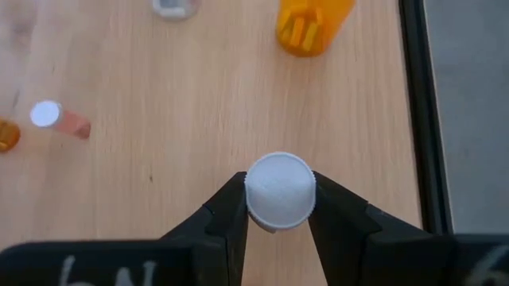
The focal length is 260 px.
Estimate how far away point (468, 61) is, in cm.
112.2
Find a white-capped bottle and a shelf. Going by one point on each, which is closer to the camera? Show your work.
White-capped bottle: at (279, 189), depth ≈ 9.0 cm
Shelf: at (199, 94), depth ≈ 15.2 cm
Comparison: 9.0 < 15.2
Answer: white-capped bottle
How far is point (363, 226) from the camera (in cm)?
6.4
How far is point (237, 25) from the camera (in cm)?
16.3
